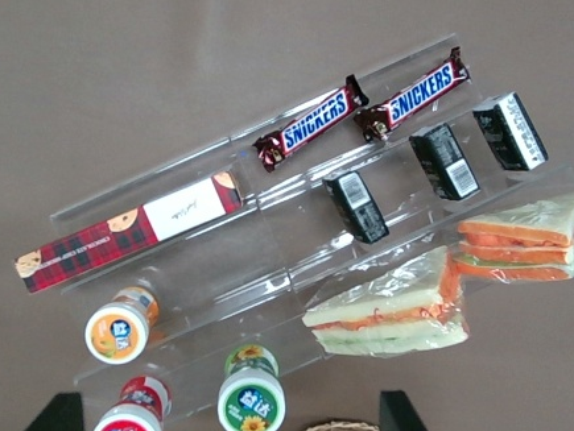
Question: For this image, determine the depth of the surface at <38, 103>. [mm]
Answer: 596

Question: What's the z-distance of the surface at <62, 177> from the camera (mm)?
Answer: 605

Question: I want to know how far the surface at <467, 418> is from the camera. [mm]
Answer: 667

